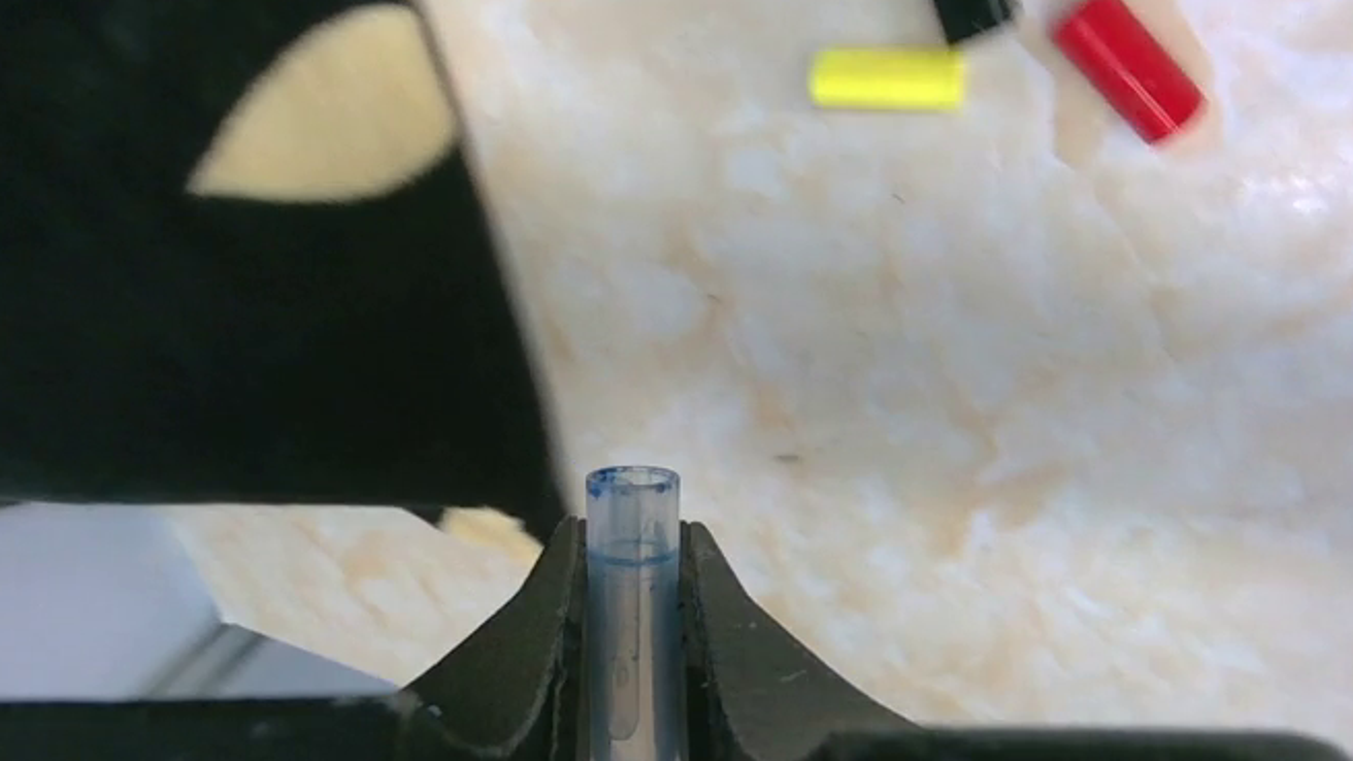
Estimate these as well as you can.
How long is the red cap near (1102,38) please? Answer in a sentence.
That's around 29 mm.
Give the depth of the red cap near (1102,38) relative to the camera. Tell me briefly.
Approximately 164 mm.
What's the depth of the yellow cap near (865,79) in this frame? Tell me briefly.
Estimated at 187 mm.
